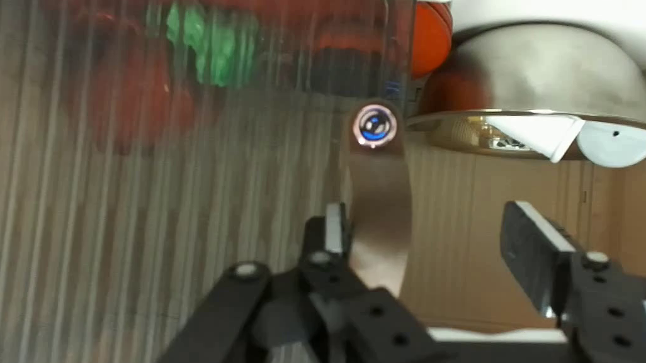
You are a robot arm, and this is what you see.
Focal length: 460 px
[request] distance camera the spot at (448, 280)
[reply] 456 mm
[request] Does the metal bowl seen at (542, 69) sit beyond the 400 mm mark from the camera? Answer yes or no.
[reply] no
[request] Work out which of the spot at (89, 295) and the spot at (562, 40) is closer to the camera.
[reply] the spot at (89, 295)
